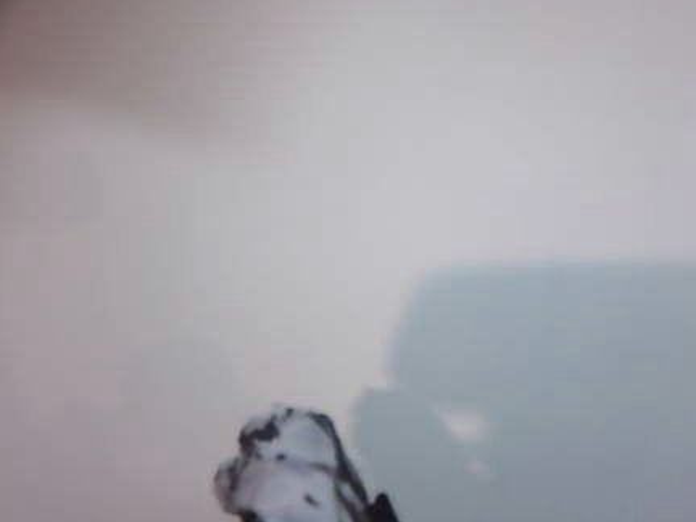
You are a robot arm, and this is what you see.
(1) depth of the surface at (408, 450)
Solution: 5.7 inches
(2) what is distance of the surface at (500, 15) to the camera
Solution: 6.4 inches
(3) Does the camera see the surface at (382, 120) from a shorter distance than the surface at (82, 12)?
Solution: Yep
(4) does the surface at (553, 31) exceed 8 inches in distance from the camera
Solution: Nope
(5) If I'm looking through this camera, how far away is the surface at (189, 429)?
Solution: 6.1 inches
